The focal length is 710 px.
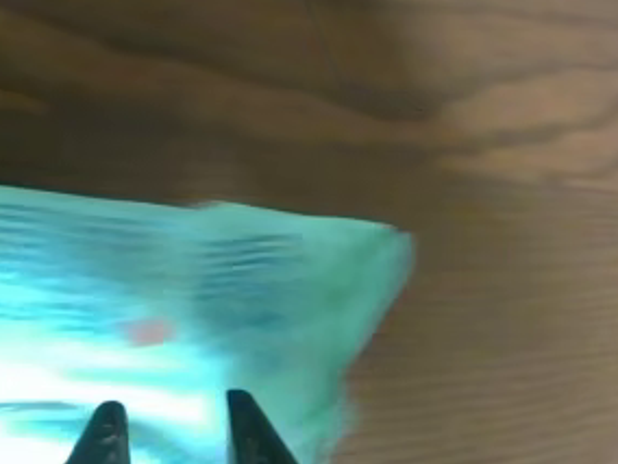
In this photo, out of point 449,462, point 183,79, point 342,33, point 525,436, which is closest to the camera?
point 183,79

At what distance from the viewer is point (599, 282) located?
1.108 feet

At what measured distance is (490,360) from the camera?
0.30 metres

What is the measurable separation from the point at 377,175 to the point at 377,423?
0.09m

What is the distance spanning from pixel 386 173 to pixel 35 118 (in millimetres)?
126

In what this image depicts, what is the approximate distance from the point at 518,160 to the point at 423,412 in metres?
0.10

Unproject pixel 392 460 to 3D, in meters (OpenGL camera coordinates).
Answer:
(0.028, -0.083, -0.272)

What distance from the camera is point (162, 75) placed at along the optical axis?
20.0 centimetres

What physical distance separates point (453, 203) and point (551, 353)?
8.8cm

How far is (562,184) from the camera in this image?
31.7 centimetres

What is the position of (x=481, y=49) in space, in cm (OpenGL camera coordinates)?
(6.3, 6.9, -28.1)

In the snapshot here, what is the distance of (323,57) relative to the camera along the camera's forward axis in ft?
0.77

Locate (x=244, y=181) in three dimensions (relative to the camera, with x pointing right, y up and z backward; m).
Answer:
(-0.021, 0.016, -0.221)

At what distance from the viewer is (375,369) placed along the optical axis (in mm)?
262

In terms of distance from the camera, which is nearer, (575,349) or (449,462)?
(449,462)

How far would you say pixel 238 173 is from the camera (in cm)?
22.0

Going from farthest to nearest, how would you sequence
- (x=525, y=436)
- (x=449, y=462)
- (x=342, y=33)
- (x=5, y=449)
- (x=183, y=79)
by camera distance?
(x=525, y=436) > (x=449, y=462) > (x=342, y=33) > (x=183, y=79) > (x=5, y=449)

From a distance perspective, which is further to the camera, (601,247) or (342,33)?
(601,247)

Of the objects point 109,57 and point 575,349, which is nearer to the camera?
point 109,57

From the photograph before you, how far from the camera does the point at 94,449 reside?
76 mm

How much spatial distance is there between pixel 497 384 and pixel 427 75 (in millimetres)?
126

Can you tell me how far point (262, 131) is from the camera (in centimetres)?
22.3

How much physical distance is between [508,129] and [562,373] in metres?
0.11
